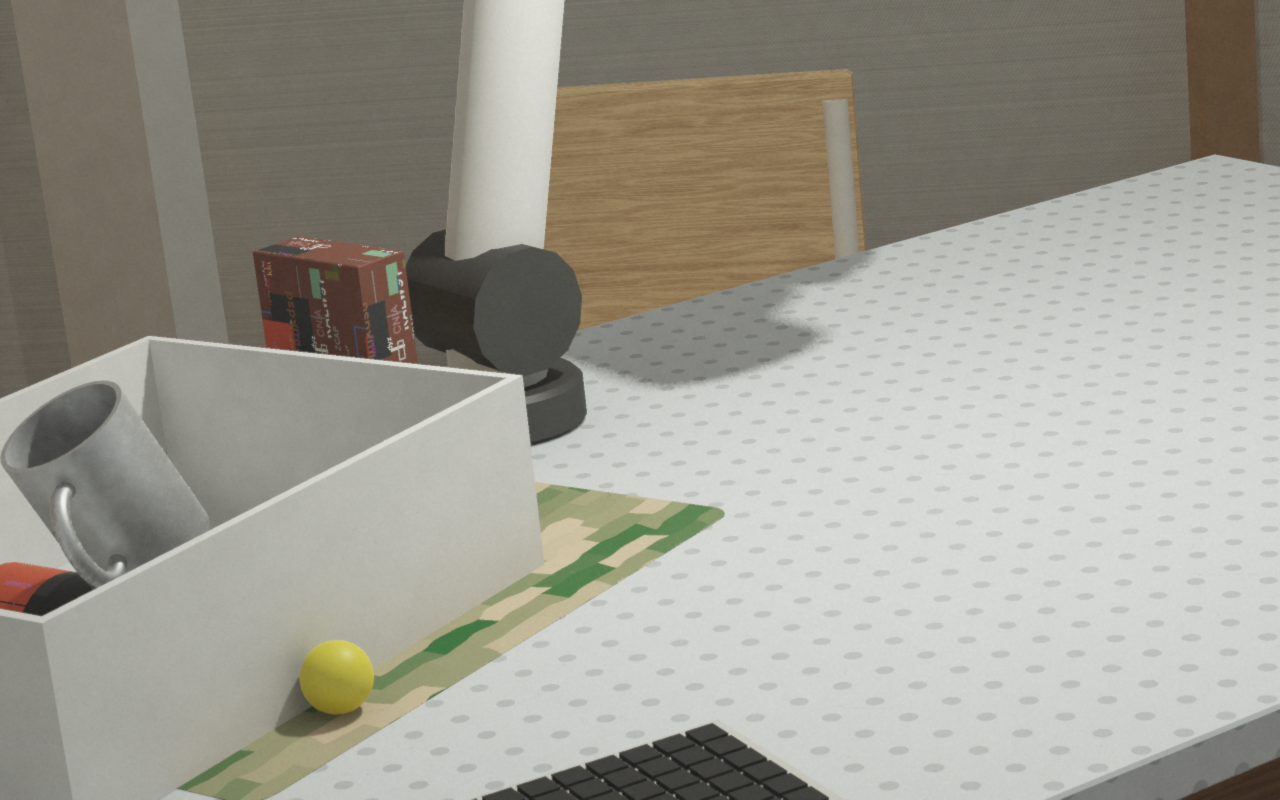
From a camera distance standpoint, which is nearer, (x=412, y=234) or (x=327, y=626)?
(x=327, y=626)

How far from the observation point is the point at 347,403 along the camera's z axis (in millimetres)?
1794

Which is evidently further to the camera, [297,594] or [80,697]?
[297,594]

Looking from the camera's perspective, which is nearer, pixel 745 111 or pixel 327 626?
pixel 327 626

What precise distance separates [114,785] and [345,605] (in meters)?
0.19

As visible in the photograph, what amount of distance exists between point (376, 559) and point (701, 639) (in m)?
0.19

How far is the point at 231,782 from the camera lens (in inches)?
58.97

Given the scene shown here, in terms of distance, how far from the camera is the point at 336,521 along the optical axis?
1586mm

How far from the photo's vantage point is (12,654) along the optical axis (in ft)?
4.68

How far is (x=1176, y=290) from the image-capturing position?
217.2 cm

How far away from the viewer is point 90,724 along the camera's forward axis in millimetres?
1441

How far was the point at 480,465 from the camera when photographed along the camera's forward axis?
5.547ft

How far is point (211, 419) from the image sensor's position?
6.119 ft

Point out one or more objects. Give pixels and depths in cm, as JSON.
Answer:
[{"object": "ball", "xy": [336, 677], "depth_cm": 154.6}]

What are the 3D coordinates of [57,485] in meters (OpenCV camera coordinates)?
(-0.301, 0.044, 1.504)

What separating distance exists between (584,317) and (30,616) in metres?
1.95

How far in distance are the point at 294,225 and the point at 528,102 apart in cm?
308.8

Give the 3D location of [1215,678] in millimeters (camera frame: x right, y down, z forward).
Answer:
(297, 144, 1501)
